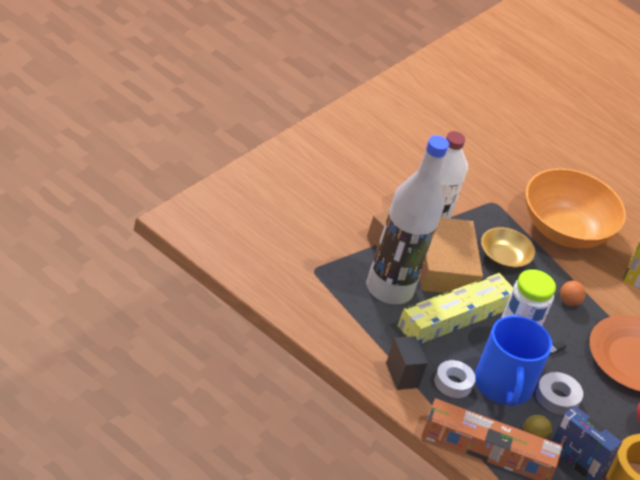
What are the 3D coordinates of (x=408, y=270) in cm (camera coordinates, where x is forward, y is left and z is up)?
(308.1, -13.4, -4.6)

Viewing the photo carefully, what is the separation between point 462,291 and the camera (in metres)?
3.124

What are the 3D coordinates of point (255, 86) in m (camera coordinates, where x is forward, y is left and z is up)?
(4.940, 0.157, 0.374)

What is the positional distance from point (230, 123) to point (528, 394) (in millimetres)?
1935

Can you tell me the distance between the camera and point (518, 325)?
3034mm

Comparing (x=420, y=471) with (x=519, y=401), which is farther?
(x=420, y=471)

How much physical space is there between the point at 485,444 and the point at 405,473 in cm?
124.1

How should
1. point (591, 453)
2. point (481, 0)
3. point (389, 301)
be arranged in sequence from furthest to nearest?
point (481, 0)
point (389, 301)
point (591, 453)

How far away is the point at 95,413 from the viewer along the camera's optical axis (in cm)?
407.5

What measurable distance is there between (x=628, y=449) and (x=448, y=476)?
26.9 centimetres

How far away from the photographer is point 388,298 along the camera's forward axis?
10.238ft

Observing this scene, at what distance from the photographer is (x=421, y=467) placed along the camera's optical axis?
4158 mm

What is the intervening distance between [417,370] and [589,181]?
1.888ft

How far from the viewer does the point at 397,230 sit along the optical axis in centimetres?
303.5

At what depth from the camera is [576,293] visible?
125.37 inches

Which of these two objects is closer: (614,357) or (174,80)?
(614,357)

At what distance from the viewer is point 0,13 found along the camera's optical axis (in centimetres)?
493.2
